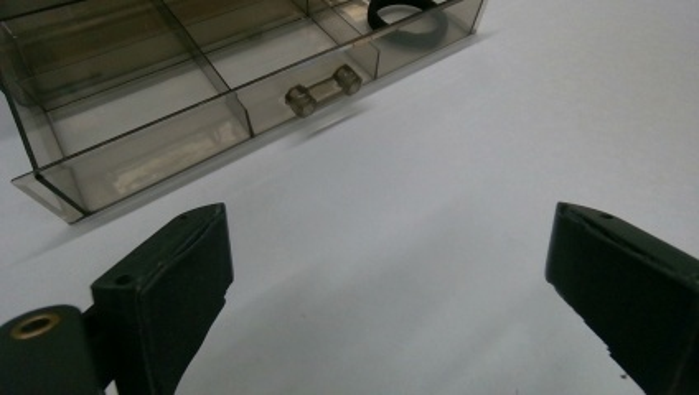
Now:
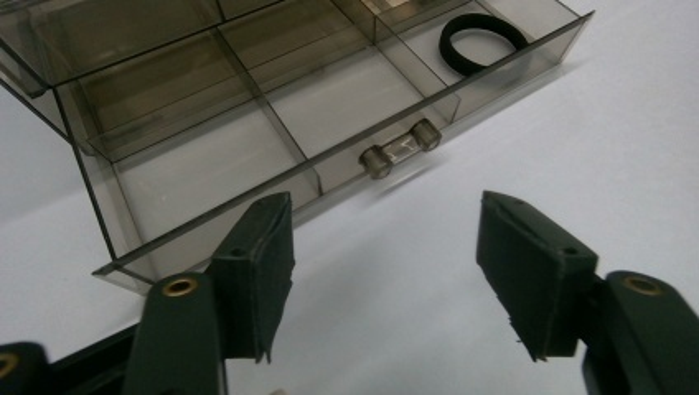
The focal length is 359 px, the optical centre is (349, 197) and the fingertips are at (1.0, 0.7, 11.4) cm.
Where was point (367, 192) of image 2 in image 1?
[296, 134]
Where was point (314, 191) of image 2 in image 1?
[245, 132]
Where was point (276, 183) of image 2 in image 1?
[199, 108]
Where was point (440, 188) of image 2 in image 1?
[365, 130]
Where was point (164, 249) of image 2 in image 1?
[84, 161]
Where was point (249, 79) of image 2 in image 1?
[187, 37]
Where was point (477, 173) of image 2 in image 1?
[398, 117]
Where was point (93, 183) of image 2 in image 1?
[25, 125]
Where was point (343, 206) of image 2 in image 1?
[273, 145]
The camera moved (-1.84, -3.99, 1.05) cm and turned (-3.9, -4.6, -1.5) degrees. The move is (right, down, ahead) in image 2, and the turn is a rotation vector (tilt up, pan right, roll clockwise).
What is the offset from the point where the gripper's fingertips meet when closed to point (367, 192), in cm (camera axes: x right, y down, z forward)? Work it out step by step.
In image 1: (296, 134)
Lens distortion: small
Corrected for the turn = (296, 134) rotated by (3.9, 4.6, 1.5) degrees = (327, 108)
Shift in y = 108 - 192 = -84 px
Pixels from centre = 108 - 197 = -89 px
Depth = (focal length * move down - pixels from centre * move ahead) / shift = (359 * (-3.99) - (-89) * 1.05) / (-84) = (-1432.41 - (-93.45)) / (-84) = -1338.96 / (-84) = 15.9 cm
Right of the camera = (x - centre x) * depth / focal length = (367 - 349) * 15.9 / 359 = 0.8 cm
Down from the camera = (y - centre y) * depth / focal length = (192 - 197) * 15.9 / 359 = -0.2 cm
From the fingertips = (right, down, depth) - fingertips = (0.8, -0.2, 15.9) - (1.0, 0.7, 11.4) = (-0.2, -0.9, 4.5) cm
Between the fingers? no
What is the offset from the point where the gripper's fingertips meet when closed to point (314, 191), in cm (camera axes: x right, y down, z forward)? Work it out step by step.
In image 1: (245, 132)
Lens distortion: small
Corrected for the turn = (245, 132) rotated by (3.9, 4.6, 1.5) degrees = (276, 106)
Shift in y = 106 - 191 = -85 px
Pixels from centre = 106 - 197 = -91 px
Depth = (focal length * move down - pixels from centre * move ahead) / shift = (359 * (-3.99) - (-91) * 1.05) / (-85) = (-1432.41 - (-95.55)) / (-85) = -1336.86 / (-85) = 15.7 cm
Right of the camera = (x - centre x) * depth / focal length = (314 - 349) * 15.7 / 359 = -1.5 cm
Down from the camera = (y - centre y) * depth / focal length = (191 - 197) * 15.7 / 359 = -0.3 cm
From the fingertips = (right, down, depth) - fingertips = (-1.5, -0.3, 15.7) - (1.0, 0.7, 11.4) = (-2.5, -1.0, 4.3) cm
Between the fingers? no
